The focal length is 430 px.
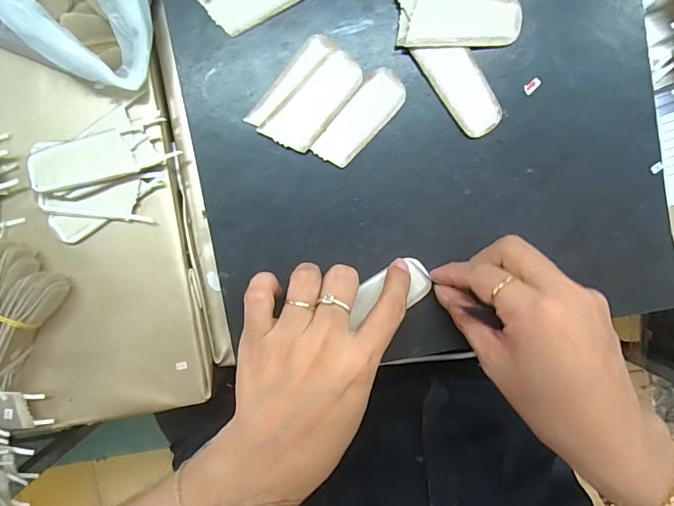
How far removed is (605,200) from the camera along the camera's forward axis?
0.286m

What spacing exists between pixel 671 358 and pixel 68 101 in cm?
98.8

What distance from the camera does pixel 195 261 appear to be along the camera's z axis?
0.309 m

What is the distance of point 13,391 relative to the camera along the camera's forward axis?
304 mm

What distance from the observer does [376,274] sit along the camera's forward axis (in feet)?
0.942

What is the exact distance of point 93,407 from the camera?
0.313 meters

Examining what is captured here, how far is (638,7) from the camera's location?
0.884 ft

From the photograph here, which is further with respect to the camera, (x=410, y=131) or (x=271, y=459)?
(x=410, y=131)

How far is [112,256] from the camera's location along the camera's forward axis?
0.306m

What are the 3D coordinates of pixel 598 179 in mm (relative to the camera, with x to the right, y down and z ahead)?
(173, -48, 285)

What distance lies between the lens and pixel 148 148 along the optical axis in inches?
11.53

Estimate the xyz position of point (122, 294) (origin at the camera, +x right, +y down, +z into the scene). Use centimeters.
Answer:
(-15.5, 3.0, 30.9)

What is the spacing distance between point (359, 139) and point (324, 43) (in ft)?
0.210

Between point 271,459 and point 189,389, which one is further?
point 189,389

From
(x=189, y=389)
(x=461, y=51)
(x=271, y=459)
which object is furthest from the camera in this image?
(x=189, y=389)

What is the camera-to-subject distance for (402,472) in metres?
0.335

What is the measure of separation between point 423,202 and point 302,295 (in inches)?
4.20

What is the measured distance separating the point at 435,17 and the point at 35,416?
1.265 feet

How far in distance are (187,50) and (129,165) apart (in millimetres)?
84

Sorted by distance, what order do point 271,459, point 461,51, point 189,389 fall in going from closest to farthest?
1. point 271,459
2. point 461,51
3. point 189,389

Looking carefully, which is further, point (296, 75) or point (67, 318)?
point (67, 318)

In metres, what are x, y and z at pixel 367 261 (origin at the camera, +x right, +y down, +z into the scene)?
(0.020, 0.006, 0.287)

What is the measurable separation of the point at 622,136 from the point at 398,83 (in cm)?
15.3
